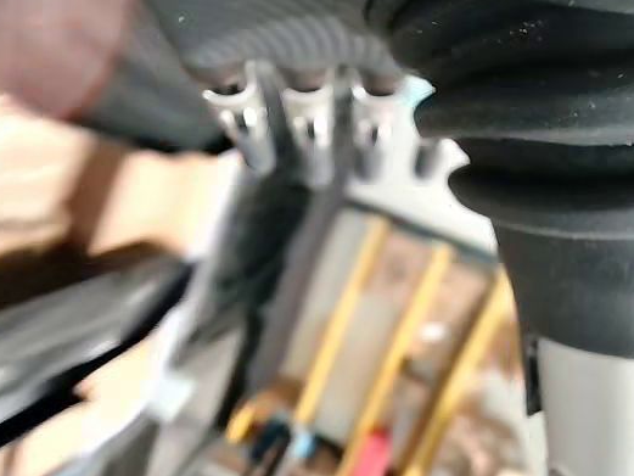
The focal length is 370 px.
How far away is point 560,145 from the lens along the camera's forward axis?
5.3cm

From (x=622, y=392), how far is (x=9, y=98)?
0.287 m

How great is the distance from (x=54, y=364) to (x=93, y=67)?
0.243 metres

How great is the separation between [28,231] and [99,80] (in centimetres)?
12.7

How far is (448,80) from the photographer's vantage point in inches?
2.61

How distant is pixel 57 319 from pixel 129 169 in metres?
0.131

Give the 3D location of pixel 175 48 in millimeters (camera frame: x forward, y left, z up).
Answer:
(95, 35, 47)

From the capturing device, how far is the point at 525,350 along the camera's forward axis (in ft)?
0.269

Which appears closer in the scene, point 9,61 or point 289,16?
point 289,16

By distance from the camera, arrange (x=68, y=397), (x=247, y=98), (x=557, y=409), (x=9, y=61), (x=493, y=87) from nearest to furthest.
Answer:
(x=493, y=87)
(x=557, y=409)
(x=247, y=98)
(x=9, y=61)
(x=68, y=397)

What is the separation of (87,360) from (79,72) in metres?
0.264

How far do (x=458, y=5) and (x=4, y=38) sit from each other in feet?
0.754

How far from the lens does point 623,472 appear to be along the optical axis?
0.070 m

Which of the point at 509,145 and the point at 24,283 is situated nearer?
the point at 509,145

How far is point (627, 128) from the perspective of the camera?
46 mm

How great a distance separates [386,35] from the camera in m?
0.073

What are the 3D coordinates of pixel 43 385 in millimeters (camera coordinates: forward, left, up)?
(314, 232, -126)

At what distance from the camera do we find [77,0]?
0.208m

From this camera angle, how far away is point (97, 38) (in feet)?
0.752

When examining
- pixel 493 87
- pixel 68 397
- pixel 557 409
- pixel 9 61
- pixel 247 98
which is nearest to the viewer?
pixel 493 87

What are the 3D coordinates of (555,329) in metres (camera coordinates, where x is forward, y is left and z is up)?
(0.068, -0.045, -0.017)

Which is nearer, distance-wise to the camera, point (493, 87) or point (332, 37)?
point (493, 87)

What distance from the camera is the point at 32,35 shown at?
0.198 m
